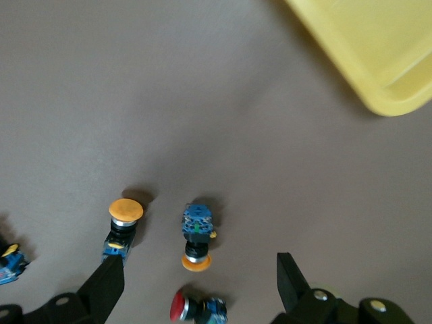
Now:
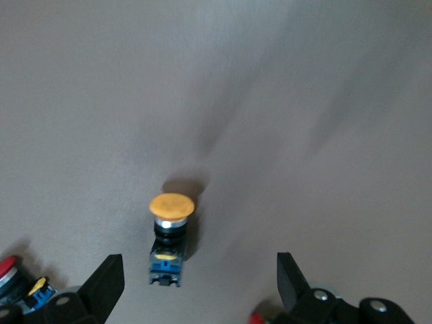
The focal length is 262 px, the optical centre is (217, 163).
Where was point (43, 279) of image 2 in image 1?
[16, 245]
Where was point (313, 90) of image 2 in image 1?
[243, 146]
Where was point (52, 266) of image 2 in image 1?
[24, 236]
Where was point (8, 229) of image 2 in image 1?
out of view
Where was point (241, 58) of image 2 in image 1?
[194, 114]
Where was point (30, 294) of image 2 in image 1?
[3, 256]
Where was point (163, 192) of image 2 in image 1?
[121, 196]
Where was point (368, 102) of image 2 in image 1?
[281, 161]
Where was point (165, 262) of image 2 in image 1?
[115, 249]
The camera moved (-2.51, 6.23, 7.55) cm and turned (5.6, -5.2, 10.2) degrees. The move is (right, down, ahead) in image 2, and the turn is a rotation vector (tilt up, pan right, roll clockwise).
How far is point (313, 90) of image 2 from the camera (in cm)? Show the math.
In image 1: (243, 146)
Lens distortion: small
With the camera's turn undone = (243, 146) rotated by (-5.6, 5.2, -10.2) degrees = (266, 165)
Parallax in y = 165 − 90 = 75 px
Pixels from centre = 165 − 163 = 2 px
Depth = (focal length × move down − pixels from centre × move ahead) ÷ parallax = (262 × 6.23 − 2 × 7.55) ÷ 75 = (1632.26 − 15.1) ÷ 75 = 1617.16 ÷ 75 = 21.6 cm
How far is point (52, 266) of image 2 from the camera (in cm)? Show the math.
In image 1: (24, 236)
Lens distortion: small
With the camera's turn undone = (24, 236) rotated by (-5.6, 5.2, -10.2) degrees = (69, 290)
Parallax in y = 290 − 266 = 24 px
Pixels from centre = 290 − 163 = 127 px
Depth = (focal length × move down − pixels from centre × move ahead) ÷ parallax = (262 × 6.23 − 127 × 7.55) ÷ 24 = (1632.26 − 958.85) ÷ 24 = 673.41 ÷ 24 = 28.1 cm
